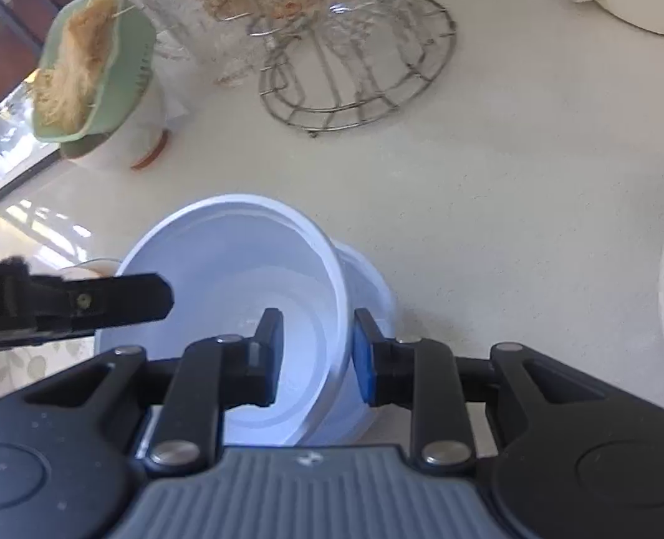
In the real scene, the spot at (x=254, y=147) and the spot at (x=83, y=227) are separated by 0.200 meters, point to point.
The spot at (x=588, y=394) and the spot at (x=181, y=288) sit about 0.164 meters from each other.
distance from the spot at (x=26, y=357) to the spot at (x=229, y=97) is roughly 0.298 meters
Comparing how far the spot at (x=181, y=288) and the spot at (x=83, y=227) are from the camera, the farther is the spot at (x=83, y=227).
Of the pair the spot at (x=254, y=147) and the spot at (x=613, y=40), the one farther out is the spot at (x=254, y=147).
